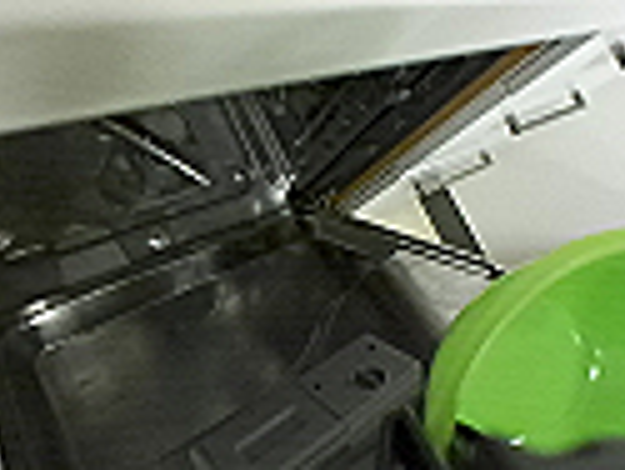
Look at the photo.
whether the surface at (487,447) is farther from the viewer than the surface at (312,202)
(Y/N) N
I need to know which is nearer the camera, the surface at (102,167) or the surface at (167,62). That would be the surface at (167,62).
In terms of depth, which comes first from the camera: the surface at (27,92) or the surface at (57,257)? The surface at (27,92) is nearer the lens.
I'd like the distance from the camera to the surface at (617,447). 5.2 inches, roughly.
